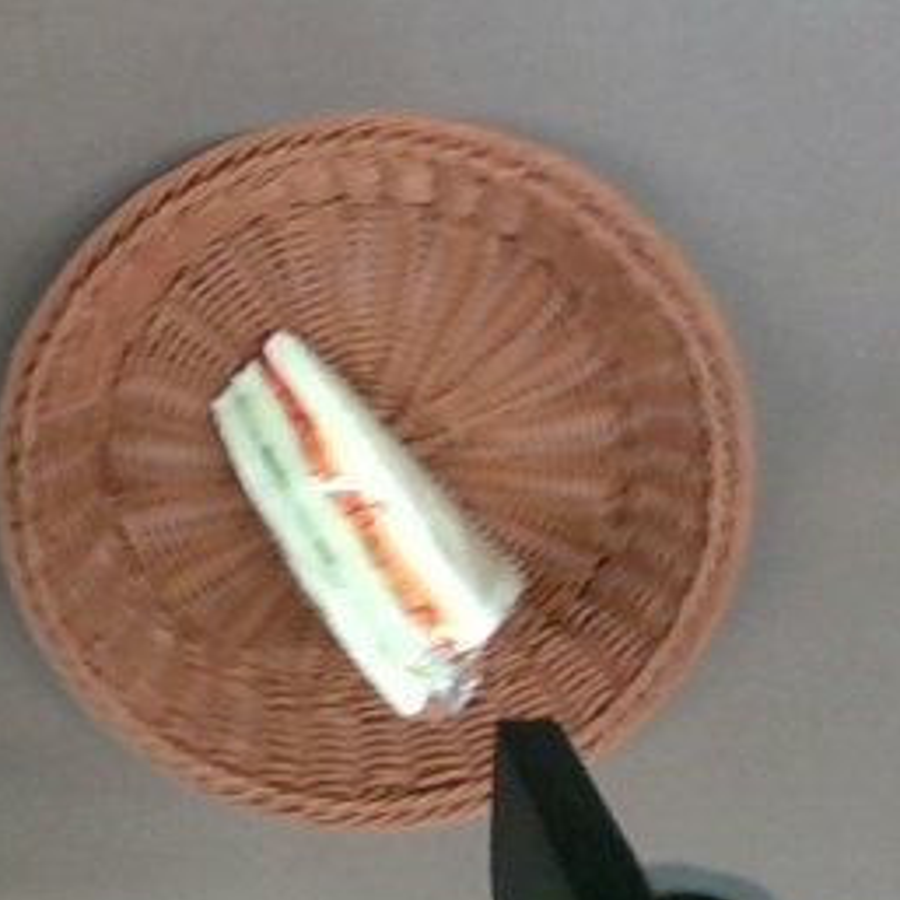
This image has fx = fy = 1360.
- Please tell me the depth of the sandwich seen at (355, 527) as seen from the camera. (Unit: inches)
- 19.4 inches from the camera.
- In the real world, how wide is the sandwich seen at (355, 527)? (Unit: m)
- About 0.061 metres across.
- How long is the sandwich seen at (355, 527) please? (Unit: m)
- close to 0.143 metres
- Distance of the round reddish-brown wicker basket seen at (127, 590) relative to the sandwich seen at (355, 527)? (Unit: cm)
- Best guess: 13.1 centimetres.
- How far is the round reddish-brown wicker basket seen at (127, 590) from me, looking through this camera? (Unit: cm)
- Around 57.7 centimetres.
